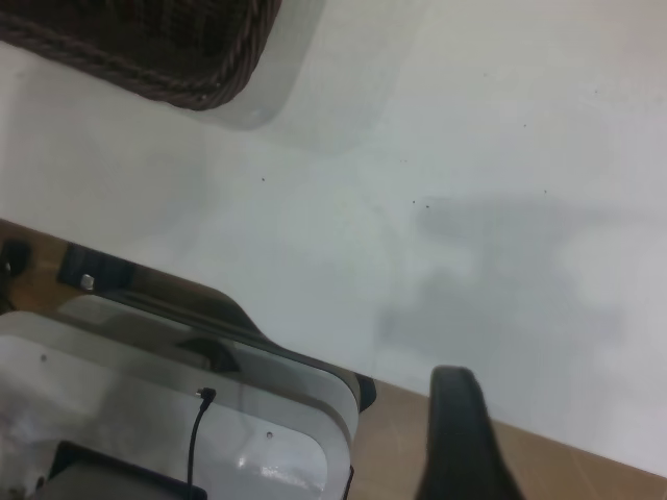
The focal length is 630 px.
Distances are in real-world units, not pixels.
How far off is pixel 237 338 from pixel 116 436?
33.0 cm

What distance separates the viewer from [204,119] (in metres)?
0.46

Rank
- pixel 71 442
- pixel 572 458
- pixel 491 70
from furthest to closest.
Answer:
1. pixel 572 458
2. pixel 71 442
3. pixel 491 70

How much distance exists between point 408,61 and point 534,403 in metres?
0.25

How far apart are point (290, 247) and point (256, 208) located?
0.121 ft

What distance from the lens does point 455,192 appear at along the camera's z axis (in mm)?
440

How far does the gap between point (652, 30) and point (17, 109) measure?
17.58 inches

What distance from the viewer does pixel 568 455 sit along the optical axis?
50.74 inches

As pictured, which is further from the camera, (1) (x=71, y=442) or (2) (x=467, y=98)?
(1) (x=71, y=442)

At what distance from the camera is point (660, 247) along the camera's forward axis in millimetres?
429

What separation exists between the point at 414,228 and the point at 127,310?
777mm

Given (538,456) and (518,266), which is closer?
(518,266)

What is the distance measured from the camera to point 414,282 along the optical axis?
44.7 centimetres

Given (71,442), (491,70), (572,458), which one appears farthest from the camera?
(572,458)

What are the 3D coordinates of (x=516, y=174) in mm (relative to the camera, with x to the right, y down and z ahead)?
(129, -55, 435)

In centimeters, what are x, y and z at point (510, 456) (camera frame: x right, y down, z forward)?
(37.1, 41.1, 130.1)

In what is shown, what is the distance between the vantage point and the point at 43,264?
1.39 meters

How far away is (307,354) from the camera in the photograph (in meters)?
0.46

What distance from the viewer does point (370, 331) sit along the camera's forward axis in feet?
1.49

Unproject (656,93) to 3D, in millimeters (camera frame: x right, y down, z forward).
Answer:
(216, -107, 422)

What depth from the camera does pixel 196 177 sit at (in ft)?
1.51

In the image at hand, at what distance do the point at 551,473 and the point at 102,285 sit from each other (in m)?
0.99
